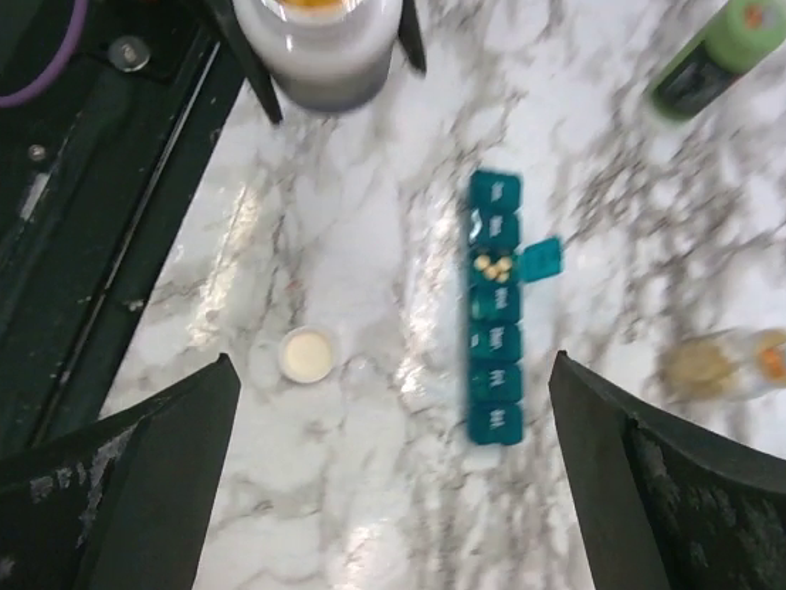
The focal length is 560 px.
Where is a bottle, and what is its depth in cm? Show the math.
Location: (752, 24)
Endpoints: (698, 34), (739, 75)
Apparent size = sqrt((739 - 698)^2 + (75 - 34)^2) = 58 px
Real size: about 4.4 cm
Depth = focal length * real size / apparent size = 560 * 4.4 / 58 = 42.5 cm
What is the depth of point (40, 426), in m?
0.366
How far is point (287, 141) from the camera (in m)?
0.433
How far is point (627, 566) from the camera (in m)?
0.098
